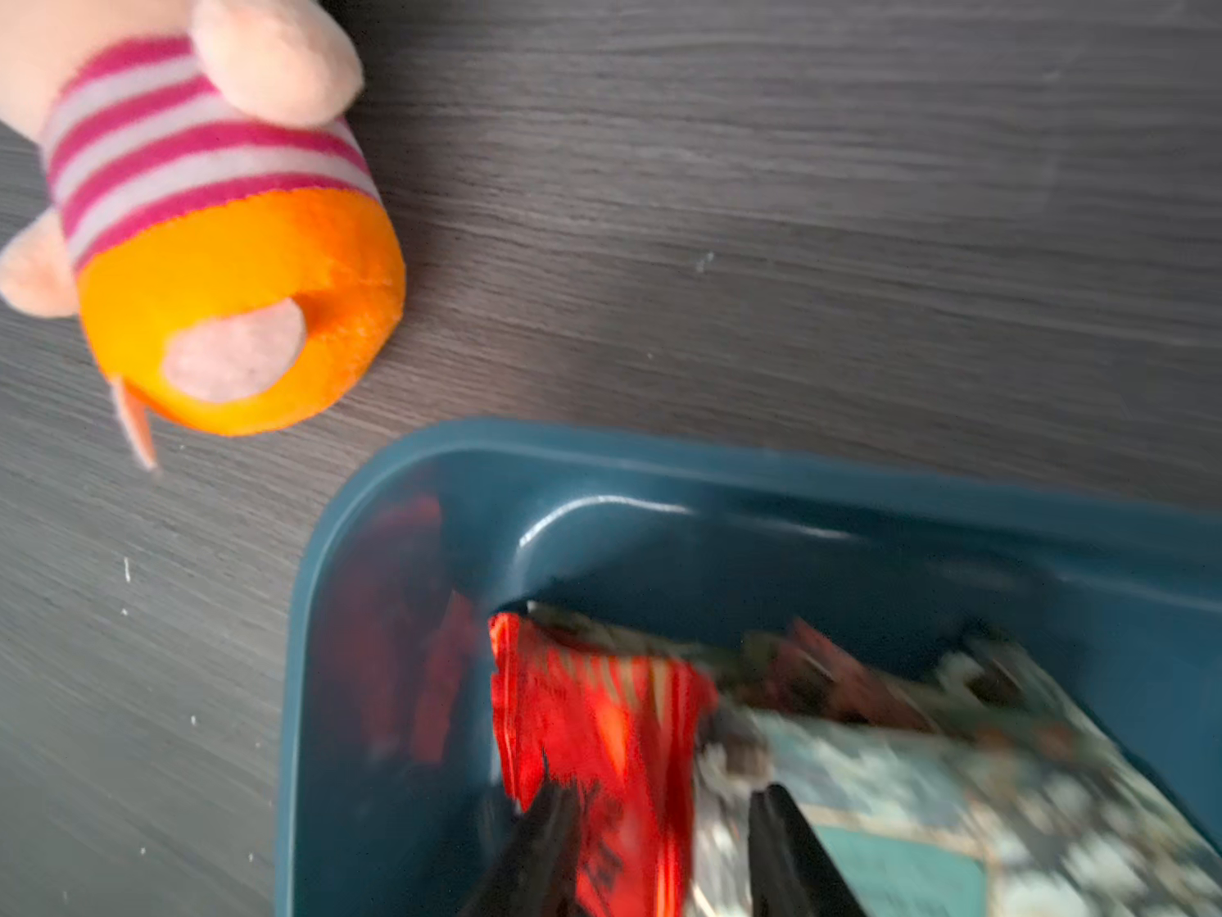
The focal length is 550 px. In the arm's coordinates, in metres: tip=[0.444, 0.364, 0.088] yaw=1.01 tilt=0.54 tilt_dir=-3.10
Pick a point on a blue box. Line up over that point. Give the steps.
Blue box: pixel (510, 443)
Going straight down, the gripper lands at: (718, 748)
Offset right in the image ≈ -0.032 m
Offset up in the image ≈ 0.059 m
Image right, in the arm's axes = (cos(yaw), sin(yaw)) = (cos(1.01), sin(1.01)) = (0.532, 0.847)
Image up, in the arm's axes = (-sin(yaw), cos(yaw)) = (-0.847, 0.532)
Move = offset right × image right + offset up × image up = -0.032 × (0.532, 0.847) + 0.059 × (-0.847, 0.532) = (-0.067, 0.004) m
Target = tip + move = (0.444, 0.364) + (-0.067, 0.004) = (0.377, 0.368) m
Length of the move = √((-0.067)² + 0.004²) = 0.067 m
Lined up already (within 0.02 m)? 0.067 ≥ 0.02, so no
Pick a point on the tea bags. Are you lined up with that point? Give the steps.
Tea bags: pixel (934, 764)
Going straight down, the gripper lands at: (718, 748)
Offset right in the image ≈ 0.042 m
Offset up in the image ≈ 0.001 m
Image right, in the arm's axes = (cos(yaw), sin(yaw)) = (cos(1.01), sin(1.01)) = (0.532, 0.847)
Image up, in the arm's axes = (-sin(yaw), cos(yaw)) = (-0.847, 0.532)
Move = offset right × image right + offset up × image up = 0.042 × (0.532, 0.847) + 0.001 × (-0.847, 0.532) = (0.021, 0.036) m
Target = tip + move = (0.444, 0.364) + (0.021, 0.036) = (0.465, 0.400) m
Length of the move = √(0.021² + 0.036²) = 0.042 m
Lined up (within 0.02 m)? 0.042 ≥ 0.02, so no
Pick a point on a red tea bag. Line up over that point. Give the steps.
Red tea bag: pixel (597, 725)
Going straight down, the gripper lands at: (718, 748)
Offset right in the image ≈ -0.030 m
Offset up in the image ≈ 0.000 m
Image right, in the arm's axes = (cos(yaw), sin(yaw)) = (cos(1.01), sin(1.01)) = (0.532, 0.847)
Image up, in the arm's axes = (-sin(yaw), cos(yaw)) = (-0.847, 0.532)
Move = offset right × image right + offset up × image up = -0.030 × (0.532, 0.847) + 0.000 × (-0.847, 0.532) = (-0.016, -0.025) m
Target = tip + move = (0.444, 0.364) + (-0.016, -0.025) = (0.428, 0.339) m
Length of the move = √((-0.016)² + (-0.025)²) = 0.030 m
Lined up already (within 0.02 m)? 0.030 ≥ 0.02, so no
